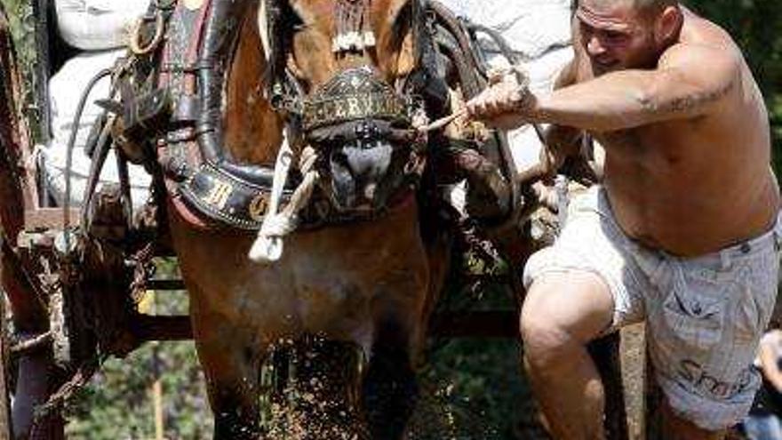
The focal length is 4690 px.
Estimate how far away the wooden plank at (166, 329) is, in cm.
1504.7
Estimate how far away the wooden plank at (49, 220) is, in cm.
1443.0
